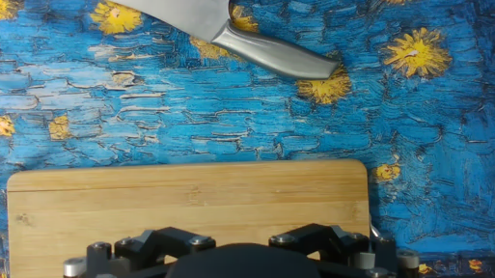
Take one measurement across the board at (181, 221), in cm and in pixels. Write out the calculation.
Physical span ≈ 33.2 cm
Edge pixels: (9, 229), (368, 214)
Apparent span = √((368 − 9)² + (229 − 214)²) = 359 px
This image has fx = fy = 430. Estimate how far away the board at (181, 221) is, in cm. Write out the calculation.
Distance = focal length × physical span / apparent span = 430 × 33.2 / 359 = 39.8 cm
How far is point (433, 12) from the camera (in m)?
0.427
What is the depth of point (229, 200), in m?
0.407
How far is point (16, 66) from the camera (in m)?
0.419
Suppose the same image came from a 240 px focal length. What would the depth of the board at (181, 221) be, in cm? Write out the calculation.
Distance = focal length × physical span / apparent span = 240 × 33.2 / 359 = 22.2 cm
